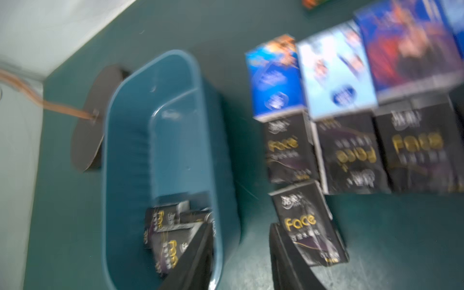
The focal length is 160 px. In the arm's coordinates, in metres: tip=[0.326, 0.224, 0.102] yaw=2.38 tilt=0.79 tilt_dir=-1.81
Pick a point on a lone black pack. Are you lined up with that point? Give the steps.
Lone black pack: pixel (308, 226)
Going straight down, the gripper lands at: (274, 209)
Gap right in the image ≈ 0.034 m
Gap up in the image ≈ -0.009 m
Image right, in the arm's axes = (cos(yaw), sin(yaw)) = (cos(2.38), sin(2.38)) = (-0.724, 0.690)
Image up, in the arm's axes = (-sin(yaw), cos(yaw)) = (-0.690, -0.724)
Move = gap right × image right + gap up × image up = 0.034 × (-0.724, 0.690) + (-0.009) × (-0.690, -0.724) = (-0.018, 0.030) m
Goal = tip + move = (0.326, 0.224) + (-0.018, 0.030) = (0.308, 0.254) m
Length of the move = √((-0.018)² + 0.030²) = 0.035 m
Lined up (within 0.02 m)? 0.035 ≥ 0.02, so no
